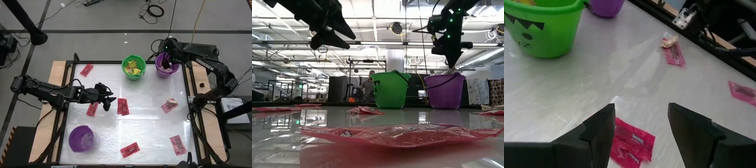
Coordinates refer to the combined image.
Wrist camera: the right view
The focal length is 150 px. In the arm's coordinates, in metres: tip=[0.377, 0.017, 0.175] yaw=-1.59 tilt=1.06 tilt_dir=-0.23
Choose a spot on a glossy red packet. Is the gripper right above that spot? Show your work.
Glossy red packet: at (630, 143)
Where the gripper would land: (595, 162)
Gap right in the image: about 0.056 m
Gap up in the image: about 0.033 m
Image right, in the arm's axes = (cos(yaw), sin(yaw)) = (cos(-1.59), sin(-1.59)) = (-0.019, -1.000)
Image up, in the arm's axes = (-sin(yaw), cos(yaw)) = (1.000, -0.019)
Move = gap right * image right + gap up * image up = 0.056 * (-0.019, -1.000) + 0.033 * (1.000, -0.019) = (0.032, -0.057) m
Goal = tip + move = (0.377, 0.017) + (0.032, -0.057) = (0.409, -0.040) m
Distance to move = sqrt(0.032^2 + (-0.057)^2) = 0.065 m
Lined up (within 0.02 m)? 0.065 >= 0.02, so no
